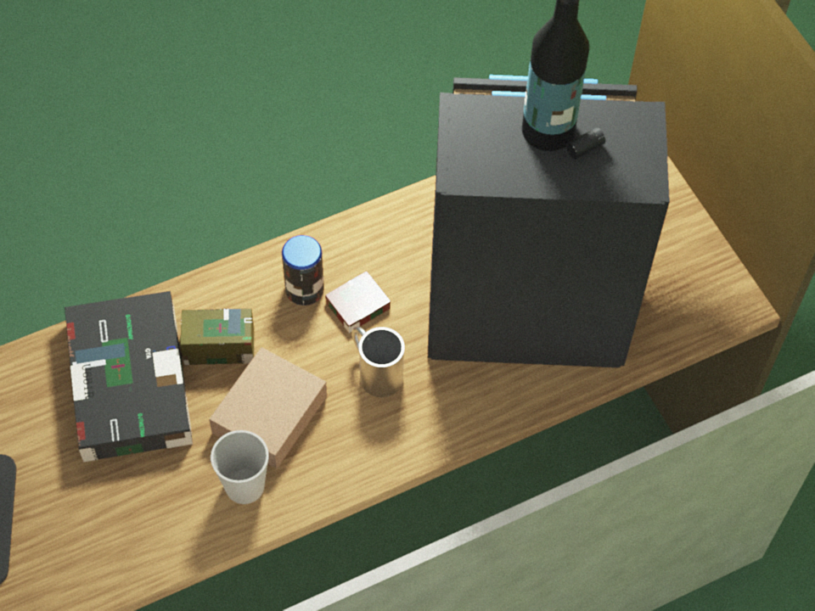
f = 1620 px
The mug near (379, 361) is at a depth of 2.65 metres.
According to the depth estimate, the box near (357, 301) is 2.68 metres from the camera.
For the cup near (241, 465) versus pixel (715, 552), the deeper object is pixel (715, 552).
